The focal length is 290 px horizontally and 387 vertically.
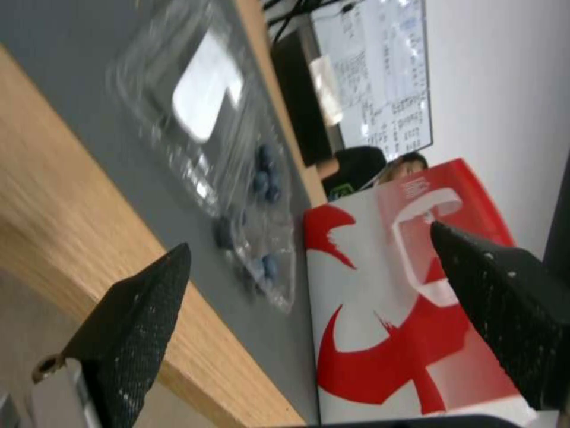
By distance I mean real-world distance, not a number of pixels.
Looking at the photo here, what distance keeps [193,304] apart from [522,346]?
17.9cm

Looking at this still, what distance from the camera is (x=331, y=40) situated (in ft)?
8.12

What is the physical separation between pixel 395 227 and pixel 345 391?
7.26 inches

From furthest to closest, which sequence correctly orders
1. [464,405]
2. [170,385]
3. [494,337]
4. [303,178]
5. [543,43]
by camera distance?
[543,43] → [303,178] → [464,405] → [170,385] → [494,337]

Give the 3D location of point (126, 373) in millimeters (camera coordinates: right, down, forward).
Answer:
(-41, 30, 74)

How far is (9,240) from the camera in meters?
0.11

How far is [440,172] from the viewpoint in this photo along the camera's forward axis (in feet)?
1.59

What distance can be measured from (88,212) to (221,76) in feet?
0.51

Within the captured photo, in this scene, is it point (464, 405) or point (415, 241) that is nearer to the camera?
point (464, 405)

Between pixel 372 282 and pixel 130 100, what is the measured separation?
1.183ft

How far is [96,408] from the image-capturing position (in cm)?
6.7

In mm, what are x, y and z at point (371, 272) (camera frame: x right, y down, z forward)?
(131, 63, 438)

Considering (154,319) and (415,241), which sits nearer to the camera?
(154,319)

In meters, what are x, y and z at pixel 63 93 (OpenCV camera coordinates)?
(-0.109, -0.046, 0.140)

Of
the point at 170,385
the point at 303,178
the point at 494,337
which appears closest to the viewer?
the point at 494,337

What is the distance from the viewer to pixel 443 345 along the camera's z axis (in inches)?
14.26

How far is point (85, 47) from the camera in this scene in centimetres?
15.8

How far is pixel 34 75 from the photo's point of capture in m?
0.13

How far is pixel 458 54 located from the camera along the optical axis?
2505 mm

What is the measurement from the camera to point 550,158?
2964mm

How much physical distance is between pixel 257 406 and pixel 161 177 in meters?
0.17

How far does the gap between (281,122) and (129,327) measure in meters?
0.55

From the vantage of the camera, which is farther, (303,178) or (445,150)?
(445,150)
